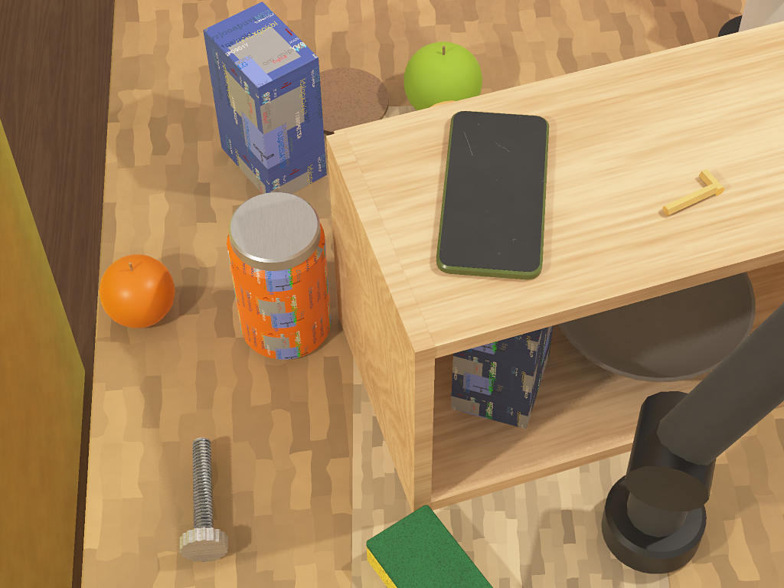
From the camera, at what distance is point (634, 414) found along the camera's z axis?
1178 mm

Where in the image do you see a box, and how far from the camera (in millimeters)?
(267, 100), 1236 millimeters

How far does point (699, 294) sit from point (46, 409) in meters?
1.098

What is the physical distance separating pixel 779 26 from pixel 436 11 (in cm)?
46.4

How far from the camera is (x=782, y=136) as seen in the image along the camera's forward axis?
1.065 metres

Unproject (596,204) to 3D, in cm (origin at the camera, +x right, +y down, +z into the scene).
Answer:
(15.1, -6.7, 102.6)

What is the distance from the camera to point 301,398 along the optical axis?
1210 mm

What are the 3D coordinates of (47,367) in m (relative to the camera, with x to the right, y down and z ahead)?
(-0.504, 0.107, 2.028)

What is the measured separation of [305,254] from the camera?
1.131 metres

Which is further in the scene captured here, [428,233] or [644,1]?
[644,1]

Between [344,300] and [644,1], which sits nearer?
[344,300]

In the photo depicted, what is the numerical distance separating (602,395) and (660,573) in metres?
0.165

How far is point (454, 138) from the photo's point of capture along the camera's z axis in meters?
1.056

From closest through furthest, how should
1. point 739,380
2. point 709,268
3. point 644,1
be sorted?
point 739,380 < point 709,268 < point 644,1

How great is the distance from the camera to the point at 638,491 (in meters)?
1.021

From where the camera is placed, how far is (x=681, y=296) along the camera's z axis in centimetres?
124.7

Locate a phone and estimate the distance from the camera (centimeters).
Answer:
(494, 196), 102.0 centimeters

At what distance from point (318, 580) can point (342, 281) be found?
251 mm

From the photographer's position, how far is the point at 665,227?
1012mm
